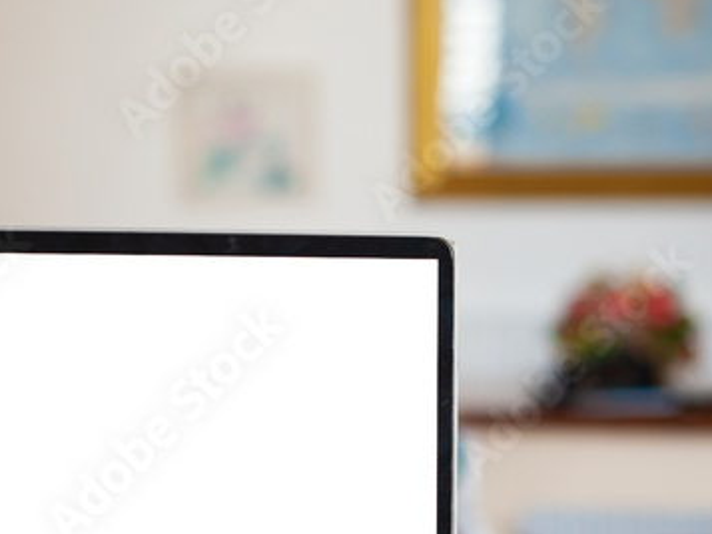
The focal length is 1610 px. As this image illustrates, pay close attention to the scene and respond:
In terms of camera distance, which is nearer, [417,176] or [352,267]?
[352,267]

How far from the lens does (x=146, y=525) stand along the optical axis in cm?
83

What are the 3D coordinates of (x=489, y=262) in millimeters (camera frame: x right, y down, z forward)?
(402, -13, 4865)

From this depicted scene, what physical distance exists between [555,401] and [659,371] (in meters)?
0.27

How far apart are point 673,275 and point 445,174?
75cm

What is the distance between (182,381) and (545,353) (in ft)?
13.4

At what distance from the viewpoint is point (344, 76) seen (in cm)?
491

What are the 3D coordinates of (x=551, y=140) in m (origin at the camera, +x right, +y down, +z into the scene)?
(0.58, -0.38, 4.87)

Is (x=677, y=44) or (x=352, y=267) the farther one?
(x=677, y=44)

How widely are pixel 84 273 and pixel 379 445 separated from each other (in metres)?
0.18

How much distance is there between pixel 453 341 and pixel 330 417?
0.25 feet

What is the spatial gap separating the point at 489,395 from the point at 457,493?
2432 mm

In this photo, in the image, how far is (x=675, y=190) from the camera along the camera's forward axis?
191 inches

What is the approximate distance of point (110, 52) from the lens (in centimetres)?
493

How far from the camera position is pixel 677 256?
4.86 metres

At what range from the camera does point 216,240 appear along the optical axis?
0.84m

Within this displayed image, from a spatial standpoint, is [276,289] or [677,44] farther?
[677,44]

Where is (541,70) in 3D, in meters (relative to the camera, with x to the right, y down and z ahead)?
(0.55, -0.58, 4.87)

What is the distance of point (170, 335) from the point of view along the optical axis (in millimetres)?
845

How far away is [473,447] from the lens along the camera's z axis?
124 inches

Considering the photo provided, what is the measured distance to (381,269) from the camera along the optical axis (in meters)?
0.85
